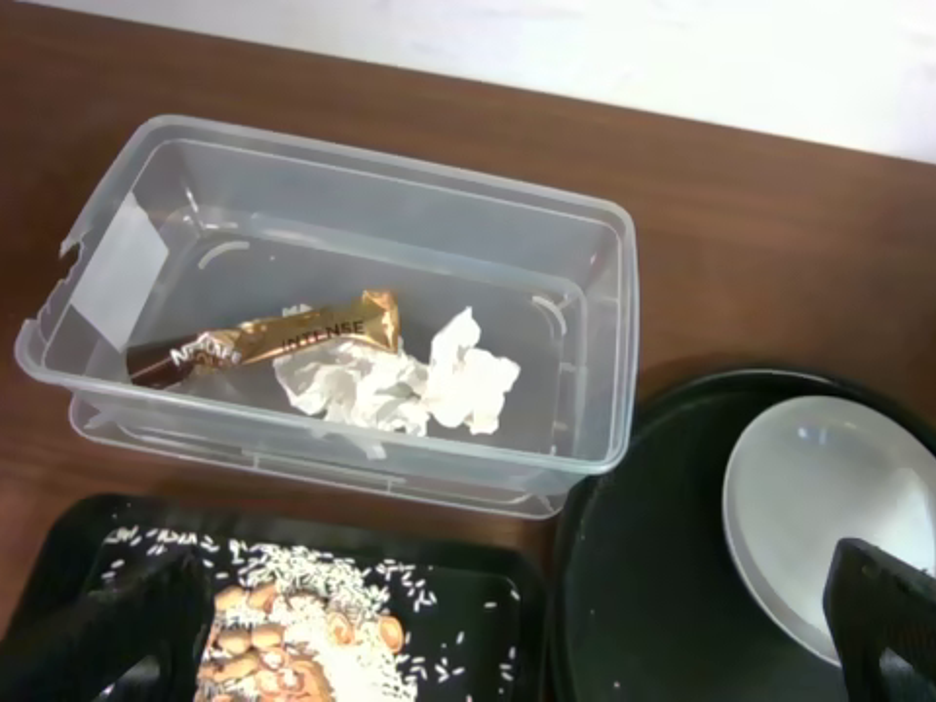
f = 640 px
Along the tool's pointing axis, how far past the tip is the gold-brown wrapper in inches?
11.2 inches
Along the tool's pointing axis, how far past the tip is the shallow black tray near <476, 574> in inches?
8.8 inches
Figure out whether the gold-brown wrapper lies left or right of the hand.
left
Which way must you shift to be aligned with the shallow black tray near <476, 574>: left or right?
left
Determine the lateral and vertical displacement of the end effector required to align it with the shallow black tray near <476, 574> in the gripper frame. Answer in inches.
left 1.1 inches, down 8.9 inches
